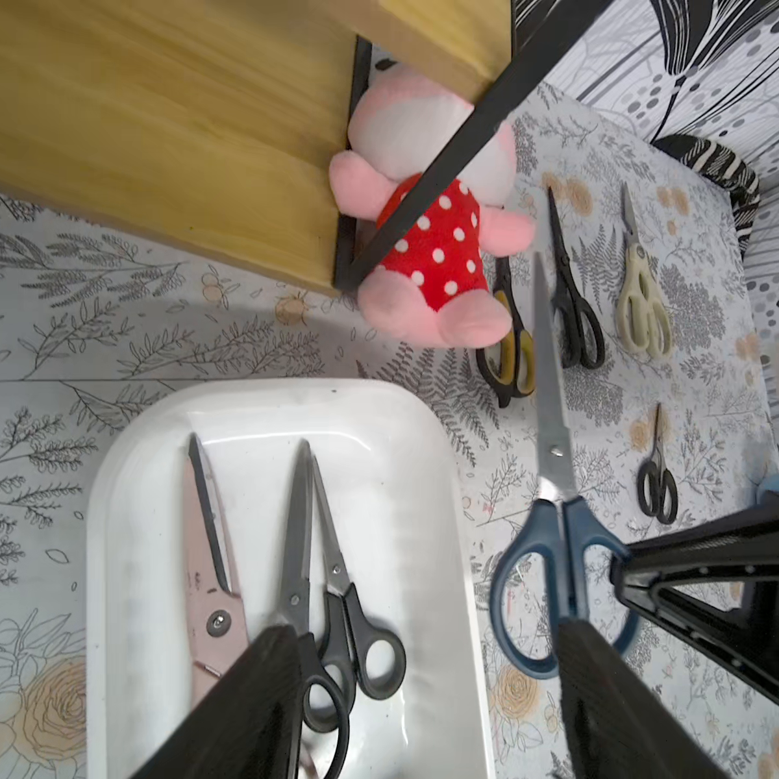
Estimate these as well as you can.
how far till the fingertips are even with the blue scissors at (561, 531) Around 8 centimeters
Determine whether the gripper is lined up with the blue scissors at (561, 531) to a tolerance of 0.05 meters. No
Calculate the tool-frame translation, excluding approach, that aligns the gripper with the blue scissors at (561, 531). Right by 6 centimeters, down by 5 centimeters
